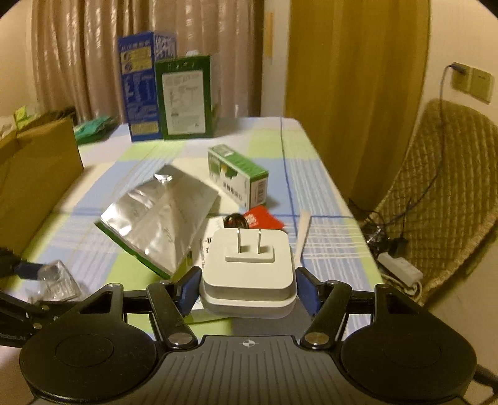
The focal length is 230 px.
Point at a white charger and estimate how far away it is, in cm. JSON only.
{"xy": [249, 271], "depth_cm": 12.1}
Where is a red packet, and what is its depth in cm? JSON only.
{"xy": [263, 220], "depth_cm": 28.6}
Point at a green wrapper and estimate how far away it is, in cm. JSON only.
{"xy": [93, 129], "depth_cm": 53.0}
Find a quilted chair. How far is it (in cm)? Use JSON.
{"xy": [445, 187], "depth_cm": 47.2}
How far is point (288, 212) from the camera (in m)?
0.325
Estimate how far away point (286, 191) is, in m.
0.364
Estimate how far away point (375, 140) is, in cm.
71.5
